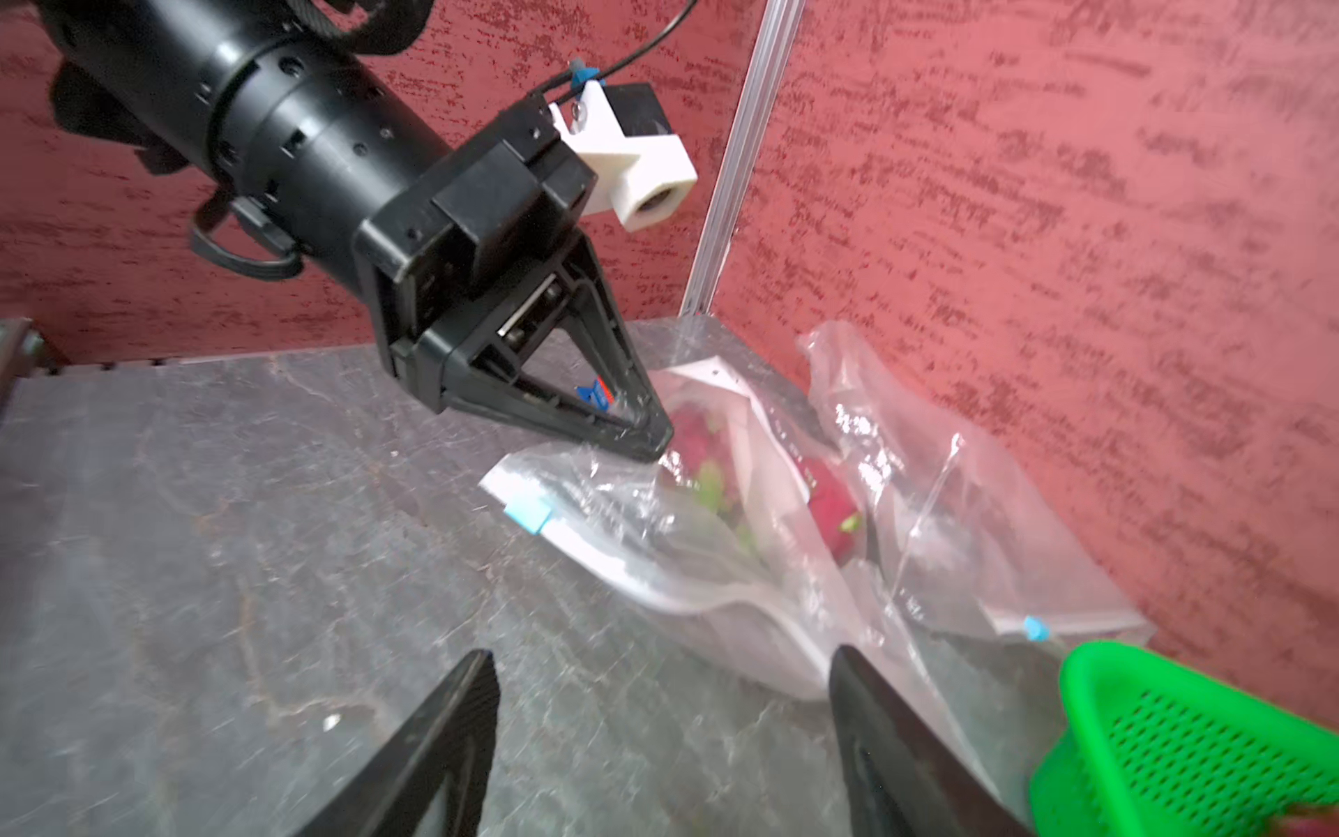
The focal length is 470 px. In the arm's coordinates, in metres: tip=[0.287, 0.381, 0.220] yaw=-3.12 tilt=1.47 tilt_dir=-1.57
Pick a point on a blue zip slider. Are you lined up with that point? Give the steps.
Blue zip slider: at (528, 515)
Where the gripper would land if lowered straight down: below the picture
Error right in the picture ≈ -0.042 m
Error up in the picture ≈ 0.070 m
Picture right, in the arm's axes = (cos(yaw), sin(yaw)) = (cos(-3.12), sin(-3.12)) = (-1.000, -0.022)
Picture up, in the arm's axes = (-sin(yaw), cos(yaw)) = (0.022, -1.000)
Move = error right · picture right + error up · picture up = -0.042 · (-1.000, -0.022) + 0.070 · (0.022, -1.000) = (0.044, -0.069) m
Goal = tip + move = (0.287, 0.381) + (0.044, -0.069) = (0.331, 0.312) m
Distance to move = √(0.044² + (-0.069)²) = 0.082 m
Lined up (within 0.02 m)? 0.082 ≥ 0.02, so no
